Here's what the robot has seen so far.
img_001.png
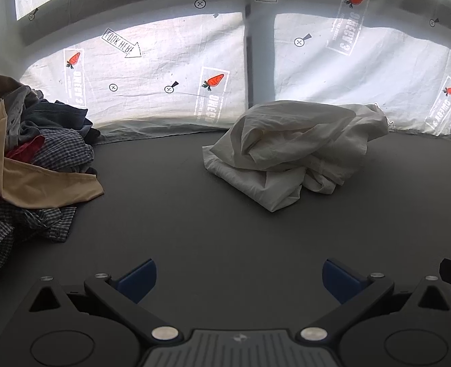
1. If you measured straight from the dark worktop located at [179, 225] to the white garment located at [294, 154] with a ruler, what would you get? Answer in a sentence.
The segment joining the dark worktop located at [179, 225] and the white garment located at [294, 154] has a length of 26 cm.
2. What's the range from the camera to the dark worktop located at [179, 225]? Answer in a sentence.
The photo places the dark worktop located at [179, 225] at a depth of 47 cm.
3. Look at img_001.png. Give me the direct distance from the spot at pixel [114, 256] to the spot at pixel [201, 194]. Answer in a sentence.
The distance of the spot at pixel [114, 256] from the spot at pixel [201, 194] is about 22 cm.
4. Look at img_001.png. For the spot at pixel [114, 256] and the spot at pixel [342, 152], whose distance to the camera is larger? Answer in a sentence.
Given the spot at pixel [114, 256] and the spot at pixel [342, 152], the farther one from the lens is the spot at pixel [342, 152].
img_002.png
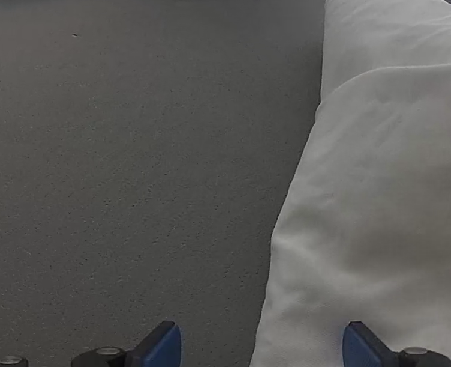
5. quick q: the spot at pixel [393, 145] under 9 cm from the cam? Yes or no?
No.
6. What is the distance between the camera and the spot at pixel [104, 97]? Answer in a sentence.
The camera sees the spot at pixel [104, 97] at a depth of 26 cm.
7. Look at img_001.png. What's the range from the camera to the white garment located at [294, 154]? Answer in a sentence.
The white garment located at [294, 154] is at a depth of 49 cm.
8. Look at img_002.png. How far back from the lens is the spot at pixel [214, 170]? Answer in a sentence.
The distance between the lens and the spot at pixel [214, 170] is 23 cm.
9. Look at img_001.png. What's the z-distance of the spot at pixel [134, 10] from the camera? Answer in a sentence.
The spot at pixel [134, 10] appears at a camera distance of 55 cm.
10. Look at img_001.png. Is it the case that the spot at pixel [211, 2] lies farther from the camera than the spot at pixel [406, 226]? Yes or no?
Yes.
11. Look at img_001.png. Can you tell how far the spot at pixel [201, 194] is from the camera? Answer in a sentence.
Relative to the camera, the spot at pixel [201, 194] sits at a depth of 54 cm.
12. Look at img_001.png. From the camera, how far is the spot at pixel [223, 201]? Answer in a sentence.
The spot at pixel [223, 201] is at a depth of 52 cm.
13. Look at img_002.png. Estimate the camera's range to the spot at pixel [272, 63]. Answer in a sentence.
The spot at pixel [272, 63] has a depth from the camera of 28 cm.
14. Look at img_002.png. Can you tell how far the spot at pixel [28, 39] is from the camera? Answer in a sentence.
The depth at the spot at pixel [28, 39] is 31 cm.
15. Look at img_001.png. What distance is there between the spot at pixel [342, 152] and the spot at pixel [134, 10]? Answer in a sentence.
Measured in 3D, the distance from the spot at pixel [342, 152] to the spot at pixel [134, 10] is 65 cm.
